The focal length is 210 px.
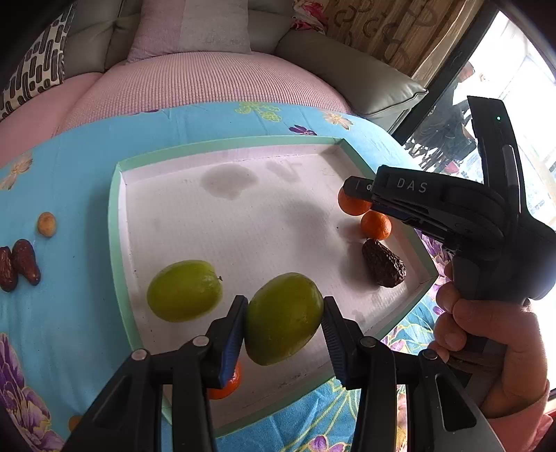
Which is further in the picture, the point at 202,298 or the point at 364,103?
the point at 364,103

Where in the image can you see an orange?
(229, 386)

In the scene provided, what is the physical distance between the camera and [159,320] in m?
0.128

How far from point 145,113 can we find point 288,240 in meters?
0.289

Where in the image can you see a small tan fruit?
(46,224)

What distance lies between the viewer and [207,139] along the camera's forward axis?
22.9cm

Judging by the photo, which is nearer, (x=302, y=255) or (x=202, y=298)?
(x=202, y=298)

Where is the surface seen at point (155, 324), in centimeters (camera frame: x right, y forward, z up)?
(-9.0, 12.5, -5.7)

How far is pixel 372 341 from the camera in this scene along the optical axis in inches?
2.94

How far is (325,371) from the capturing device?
13.8 cm

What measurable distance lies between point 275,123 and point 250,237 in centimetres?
21.1

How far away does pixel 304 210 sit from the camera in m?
0.217

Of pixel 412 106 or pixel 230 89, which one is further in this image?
pixel 412 106

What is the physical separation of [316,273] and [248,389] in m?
0.112

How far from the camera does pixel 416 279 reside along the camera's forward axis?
22.7 centimetres

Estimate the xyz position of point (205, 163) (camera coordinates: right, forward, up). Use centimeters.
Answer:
(-8.1, 20.4, 8.6)

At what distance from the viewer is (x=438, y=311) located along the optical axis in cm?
21.8

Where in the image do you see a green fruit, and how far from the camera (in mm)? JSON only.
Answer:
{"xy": [283, 318], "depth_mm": 94}

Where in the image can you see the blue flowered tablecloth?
[70,174]

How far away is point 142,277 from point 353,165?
28.2 centimetres

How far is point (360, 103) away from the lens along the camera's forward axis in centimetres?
46.8
